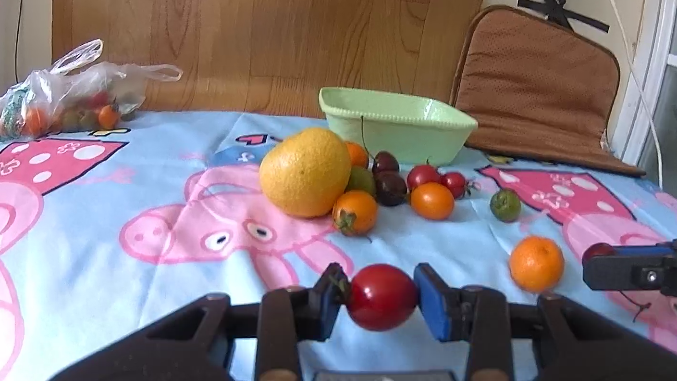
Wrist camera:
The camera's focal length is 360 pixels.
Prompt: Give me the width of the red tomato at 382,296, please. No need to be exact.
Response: Roughly 3 centimeters.

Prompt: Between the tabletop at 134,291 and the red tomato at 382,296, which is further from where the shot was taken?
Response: The tabletop, by depth.

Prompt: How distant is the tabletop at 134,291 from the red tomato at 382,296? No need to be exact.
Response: It comes to 14 centimeters.

